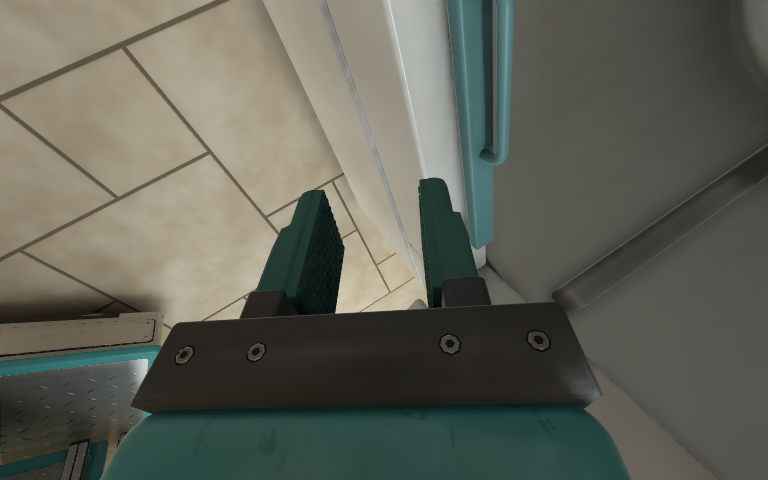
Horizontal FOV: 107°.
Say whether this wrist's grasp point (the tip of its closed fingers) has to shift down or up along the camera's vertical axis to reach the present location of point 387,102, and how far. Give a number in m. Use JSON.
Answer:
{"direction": "up", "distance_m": 0.088}

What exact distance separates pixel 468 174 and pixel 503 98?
67 mm

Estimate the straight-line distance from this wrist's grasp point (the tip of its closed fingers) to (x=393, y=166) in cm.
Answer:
15.6

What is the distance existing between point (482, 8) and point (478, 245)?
190mm

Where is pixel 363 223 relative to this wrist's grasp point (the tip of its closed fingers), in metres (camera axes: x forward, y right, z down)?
(0.623, -0.051, -0.033)

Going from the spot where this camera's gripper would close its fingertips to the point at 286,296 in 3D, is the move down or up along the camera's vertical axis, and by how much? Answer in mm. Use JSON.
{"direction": "down", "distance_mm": 27}

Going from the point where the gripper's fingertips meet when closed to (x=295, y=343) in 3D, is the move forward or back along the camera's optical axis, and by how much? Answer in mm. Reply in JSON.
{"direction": "back", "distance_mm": 66}

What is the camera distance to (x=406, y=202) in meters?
0.302

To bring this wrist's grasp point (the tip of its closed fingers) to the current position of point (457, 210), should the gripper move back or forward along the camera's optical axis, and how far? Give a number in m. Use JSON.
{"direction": "forward", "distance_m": 0.131}

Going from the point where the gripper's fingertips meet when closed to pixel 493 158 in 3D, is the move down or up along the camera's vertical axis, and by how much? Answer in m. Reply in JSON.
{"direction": "up", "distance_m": 0.047}

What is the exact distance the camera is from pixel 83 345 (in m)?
0.479

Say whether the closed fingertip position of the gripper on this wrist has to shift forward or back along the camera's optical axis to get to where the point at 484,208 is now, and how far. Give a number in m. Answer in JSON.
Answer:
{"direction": "forward", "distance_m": 0.123}

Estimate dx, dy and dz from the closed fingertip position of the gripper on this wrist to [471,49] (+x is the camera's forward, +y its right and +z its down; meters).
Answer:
(0.030, 0.052, -0.096)

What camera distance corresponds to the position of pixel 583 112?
0.374 meters

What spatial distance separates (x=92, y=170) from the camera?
441 mm

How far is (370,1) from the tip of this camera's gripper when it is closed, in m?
0.119

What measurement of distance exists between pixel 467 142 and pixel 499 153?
0.079 ft

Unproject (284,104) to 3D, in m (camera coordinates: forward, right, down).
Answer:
(0.508, -0.176, -0.239)

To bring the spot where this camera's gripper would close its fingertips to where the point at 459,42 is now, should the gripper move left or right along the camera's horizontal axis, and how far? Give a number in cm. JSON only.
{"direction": "right", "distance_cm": 4.4}

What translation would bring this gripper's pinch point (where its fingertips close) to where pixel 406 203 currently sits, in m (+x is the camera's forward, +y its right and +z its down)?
(0.173, 0.027, -0.028)
